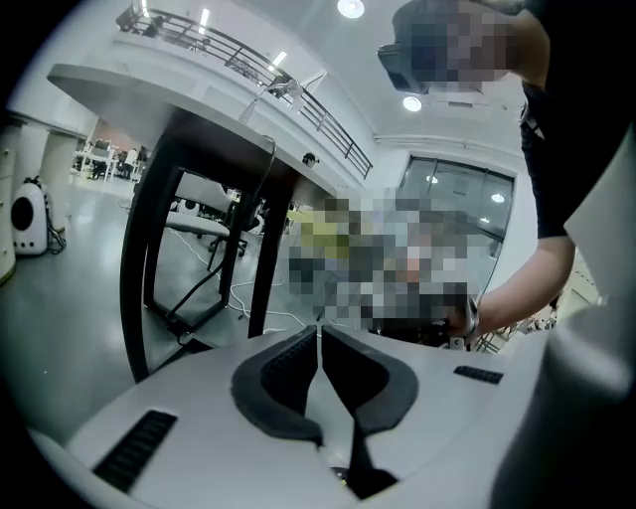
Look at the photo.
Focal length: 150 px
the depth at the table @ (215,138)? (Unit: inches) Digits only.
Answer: 5.8
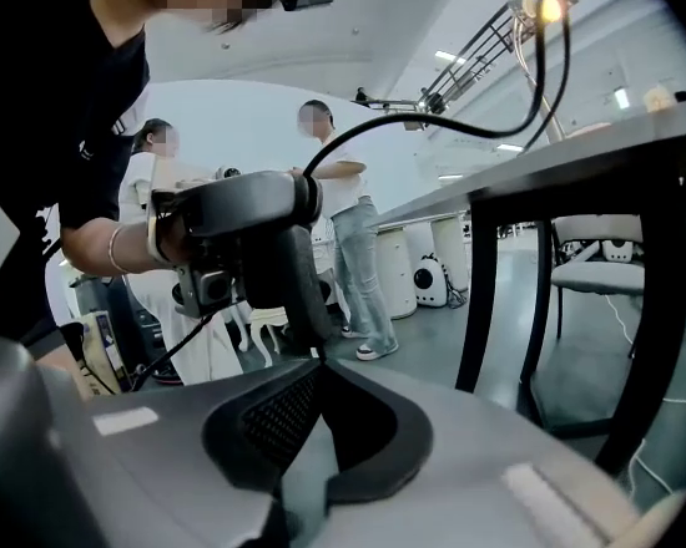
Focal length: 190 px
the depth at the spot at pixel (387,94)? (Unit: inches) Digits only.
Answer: 160.6
